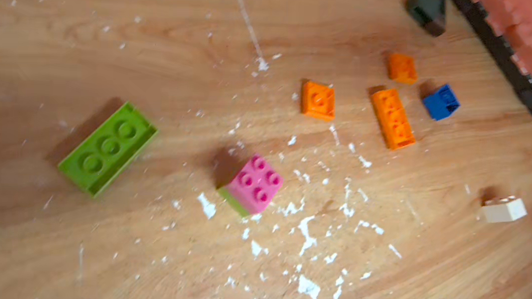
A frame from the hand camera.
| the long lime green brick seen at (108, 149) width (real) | 3.3cm |
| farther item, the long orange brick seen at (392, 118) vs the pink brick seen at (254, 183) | the long orange brick |
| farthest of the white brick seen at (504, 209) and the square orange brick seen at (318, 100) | the white brick |
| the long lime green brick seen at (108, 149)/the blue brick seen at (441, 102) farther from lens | the blue brick |
